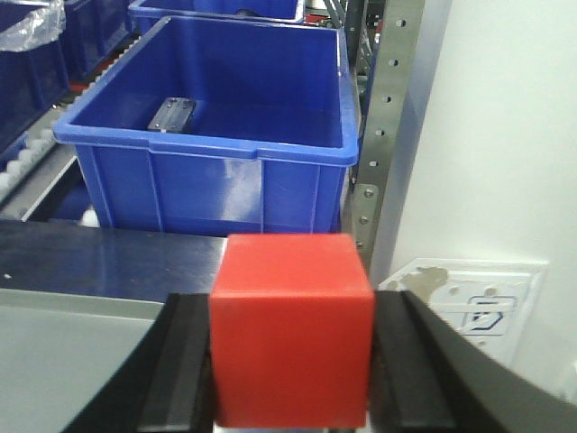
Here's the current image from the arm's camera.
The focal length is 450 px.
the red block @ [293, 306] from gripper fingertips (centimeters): 3.1
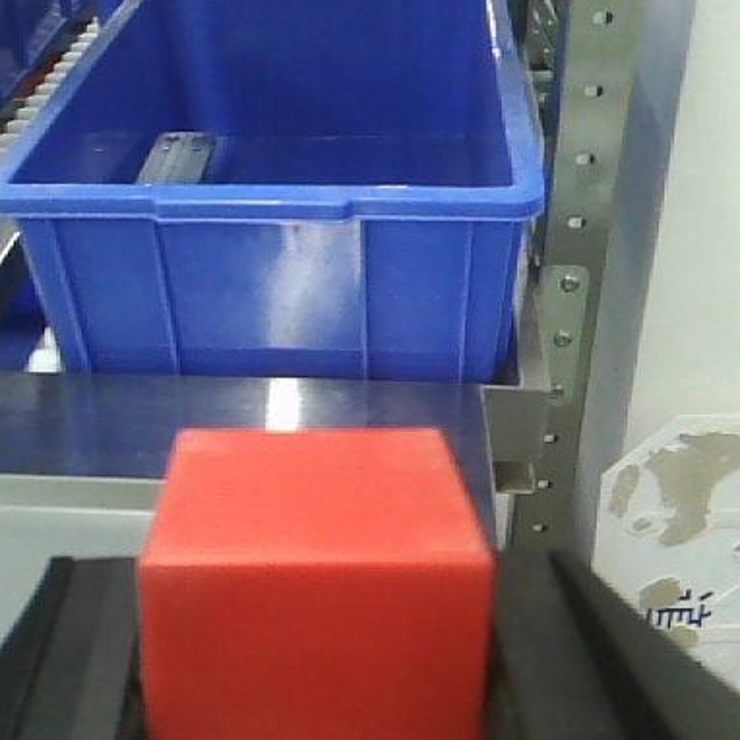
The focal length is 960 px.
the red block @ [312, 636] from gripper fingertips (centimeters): 2.9
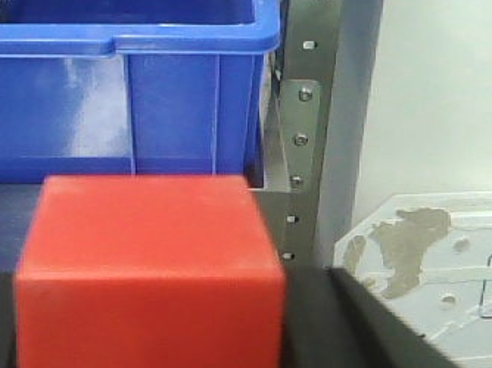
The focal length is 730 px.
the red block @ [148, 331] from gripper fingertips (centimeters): 3.3
